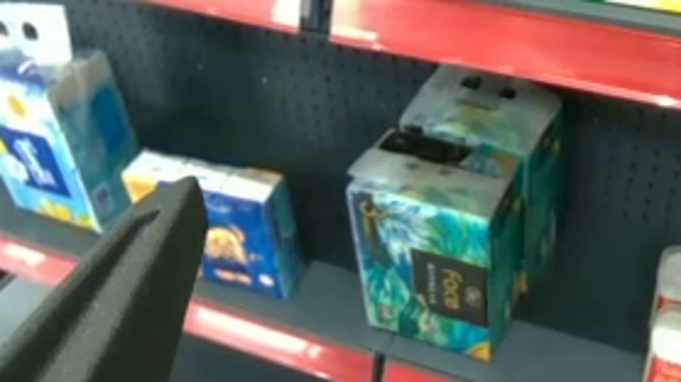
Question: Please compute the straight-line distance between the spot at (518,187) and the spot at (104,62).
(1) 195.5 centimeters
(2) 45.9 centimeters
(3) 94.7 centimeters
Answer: 2

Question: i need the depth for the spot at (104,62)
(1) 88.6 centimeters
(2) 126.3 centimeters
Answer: 1

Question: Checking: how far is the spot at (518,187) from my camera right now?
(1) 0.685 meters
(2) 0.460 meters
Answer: 1

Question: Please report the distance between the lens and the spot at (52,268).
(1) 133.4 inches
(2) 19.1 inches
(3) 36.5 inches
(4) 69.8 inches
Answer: 3

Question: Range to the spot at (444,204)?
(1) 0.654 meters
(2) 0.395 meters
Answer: 1

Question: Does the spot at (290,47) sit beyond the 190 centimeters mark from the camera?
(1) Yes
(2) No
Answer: 2

